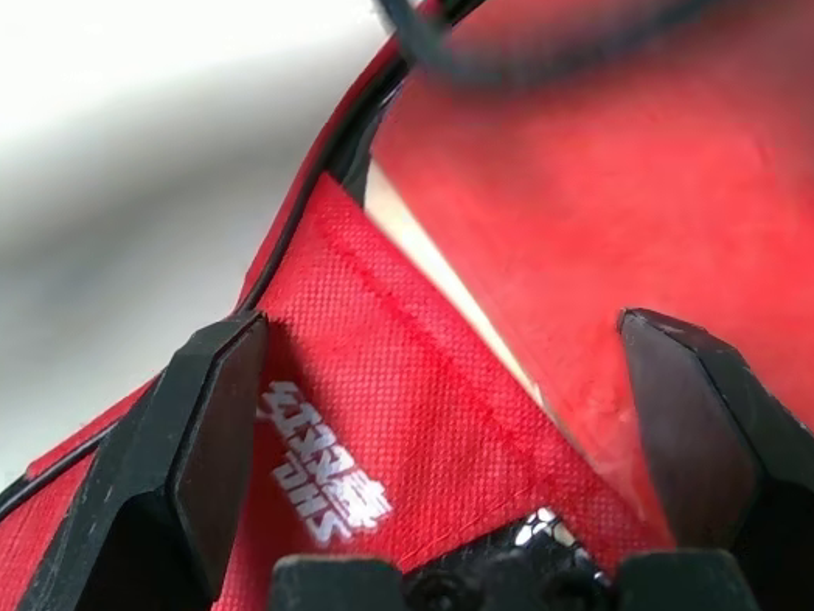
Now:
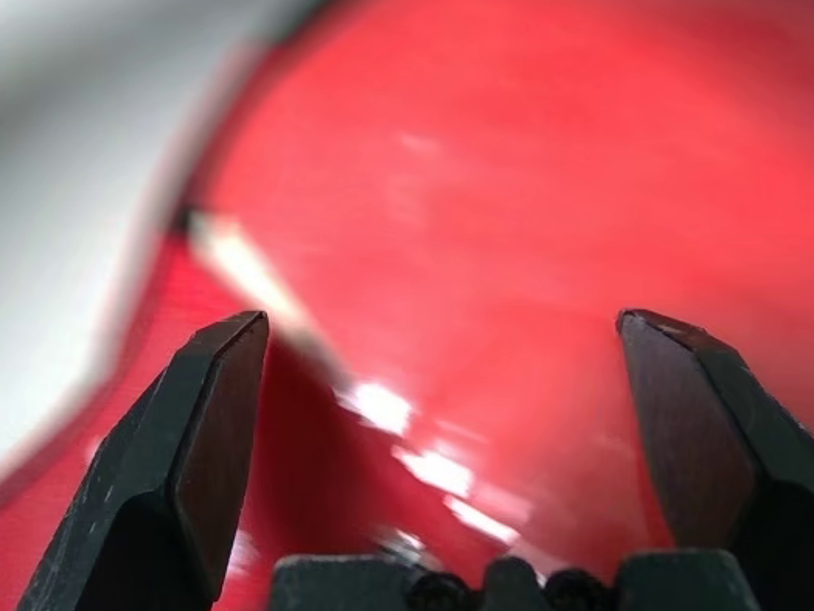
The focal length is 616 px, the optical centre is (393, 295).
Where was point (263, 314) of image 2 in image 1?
moved
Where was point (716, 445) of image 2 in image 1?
on the gripper
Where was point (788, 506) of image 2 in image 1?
on the gripper
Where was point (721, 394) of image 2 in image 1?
on the gripper
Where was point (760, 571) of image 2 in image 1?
on the gripper
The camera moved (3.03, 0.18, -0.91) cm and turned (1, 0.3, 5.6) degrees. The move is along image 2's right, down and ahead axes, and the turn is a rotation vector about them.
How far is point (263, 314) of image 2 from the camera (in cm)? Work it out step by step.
Same point in image 1: it moved, so can't triangulate
Depth by eye ≈ 12.7 cm
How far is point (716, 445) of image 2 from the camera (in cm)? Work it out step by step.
Same point in image 1: it moves with the camera, so can't triangulate
Depth by eye ≈ 8.9 cm
